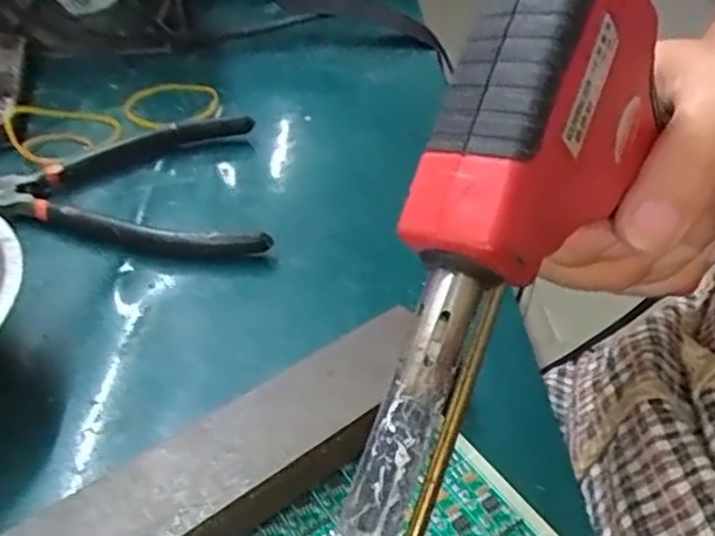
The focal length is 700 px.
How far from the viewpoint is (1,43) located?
43.0 centimetres

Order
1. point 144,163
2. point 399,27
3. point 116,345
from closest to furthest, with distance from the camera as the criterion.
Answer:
point 116,345 → point 144,163 → point 399,27

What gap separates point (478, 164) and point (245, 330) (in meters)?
0.149

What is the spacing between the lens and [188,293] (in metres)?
0.281

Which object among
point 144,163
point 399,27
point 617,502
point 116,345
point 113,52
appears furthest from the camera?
point 399,27

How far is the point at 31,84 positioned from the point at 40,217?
0.466ft

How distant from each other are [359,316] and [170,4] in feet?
0.897

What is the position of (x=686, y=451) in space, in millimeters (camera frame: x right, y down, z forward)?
(108, 60, 228)

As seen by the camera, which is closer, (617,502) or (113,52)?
(617,502)

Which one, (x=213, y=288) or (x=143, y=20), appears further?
(x=143, y=20)

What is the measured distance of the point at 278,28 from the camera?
468 millimetres

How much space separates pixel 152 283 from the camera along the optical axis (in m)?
0.282

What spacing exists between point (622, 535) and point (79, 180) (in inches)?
10.89

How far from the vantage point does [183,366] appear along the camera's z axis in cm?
25.4

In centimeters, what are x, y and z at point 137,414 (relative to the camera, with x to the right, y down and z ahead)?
(-7.5, 5.0, 23.6)

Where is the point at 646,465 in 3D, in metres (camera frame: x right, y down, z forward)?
(0.097, 0.066, 0.234)

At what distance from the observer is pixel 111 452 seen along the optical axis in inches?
8.79

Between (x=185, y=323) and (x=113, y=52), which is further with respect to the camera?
(x=113, y=52)

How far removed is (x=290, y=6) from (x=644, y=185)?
395 mm

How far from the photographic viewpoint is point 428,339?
15.2cm

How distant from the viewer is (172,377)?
0.821 feet

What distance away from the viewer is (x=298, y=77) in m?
0.446

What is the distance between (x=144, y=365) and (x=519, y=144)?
165 mm
